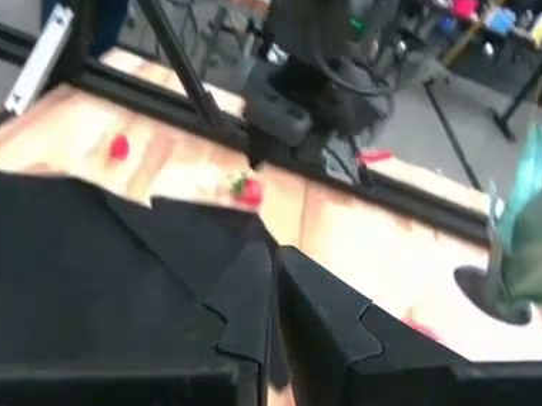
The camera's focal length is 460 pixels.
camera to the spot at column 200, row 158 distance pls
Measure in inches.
24.1 inches
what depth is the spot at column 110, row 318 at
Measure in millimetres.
356 millimetres
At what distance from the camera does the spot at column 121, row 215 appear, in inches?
16.7 inches
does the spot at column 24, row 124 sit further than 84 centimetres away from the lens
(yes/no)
No
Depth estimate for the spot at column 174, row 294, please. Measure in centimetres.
39.7 centimetres
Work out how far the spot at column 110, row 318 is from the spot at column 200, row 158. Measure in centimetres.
29.8 centimetres
